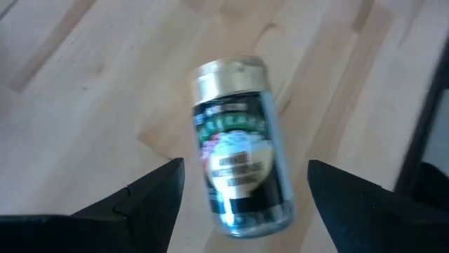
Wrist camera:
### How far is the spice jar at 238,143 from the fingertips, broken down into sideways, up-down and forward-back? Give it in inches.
left: 0.1; up: 0.0; forward: 1.1

